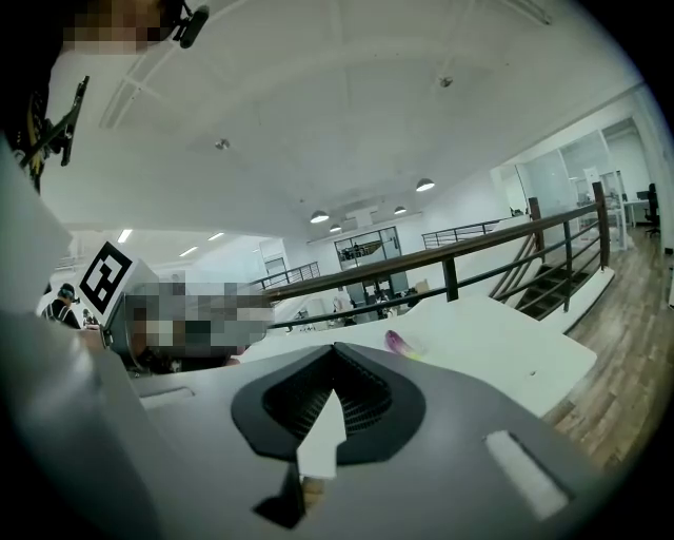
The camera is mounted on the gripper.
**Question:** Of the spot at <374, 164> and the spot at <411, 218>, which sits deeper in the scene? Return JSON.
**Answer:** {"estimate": "spot at <411, 218>"}

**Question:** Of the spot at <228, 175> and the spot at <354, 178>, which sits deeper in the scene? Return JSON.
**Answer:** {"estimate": "spot at <354, 178>"}

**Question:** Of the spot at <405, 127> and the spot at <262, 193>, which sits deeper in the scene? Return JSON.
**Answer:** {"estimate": "spot at <262, 193>"}

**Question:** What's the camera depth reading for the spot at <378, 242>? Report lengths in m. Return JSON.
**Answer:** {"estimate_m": 8.5}

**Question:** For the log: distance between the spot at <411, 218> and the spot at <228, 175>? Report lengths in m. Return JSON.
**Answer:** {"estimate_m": 8.1}

